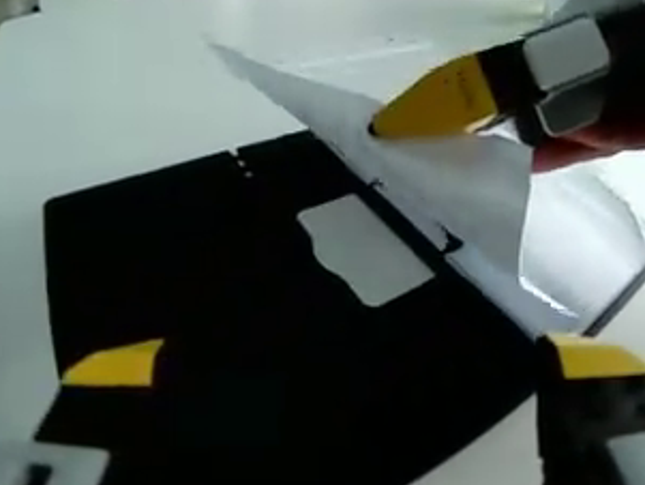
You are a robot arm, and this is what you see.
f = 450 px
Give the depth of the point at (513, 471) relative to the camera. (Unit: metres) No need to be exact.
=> 0.21
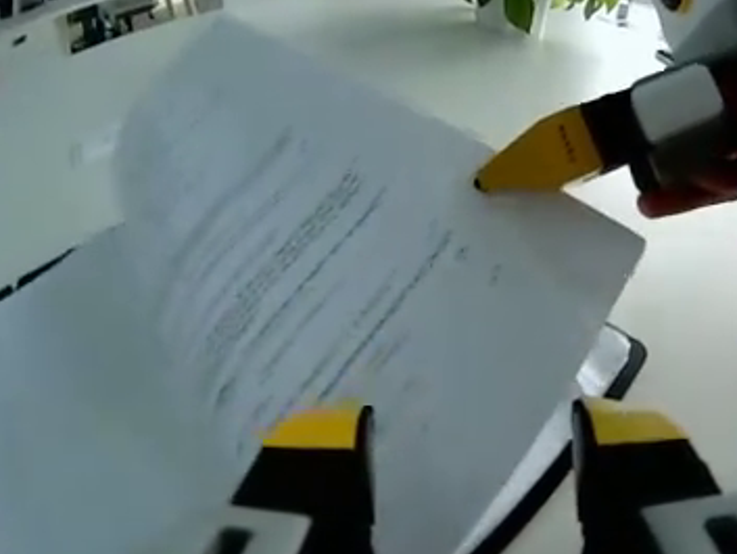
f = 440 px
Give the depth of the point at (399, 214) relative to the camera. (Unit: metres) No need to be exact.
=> 0.18
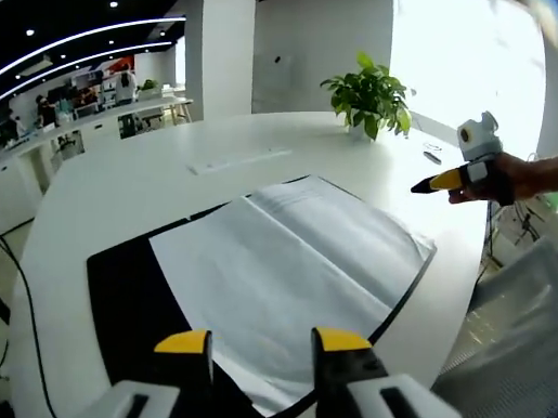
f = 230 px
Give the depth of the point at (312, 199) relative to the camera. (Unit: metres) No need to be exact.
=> 0.41
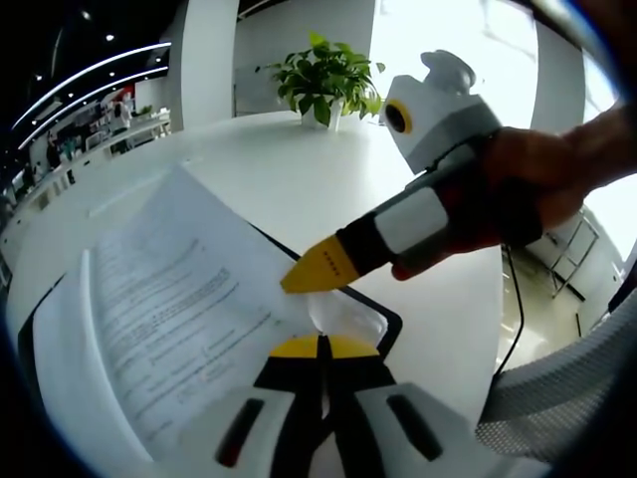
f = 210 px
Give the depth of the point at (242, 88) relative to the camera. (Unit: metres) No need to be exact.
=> 2.54
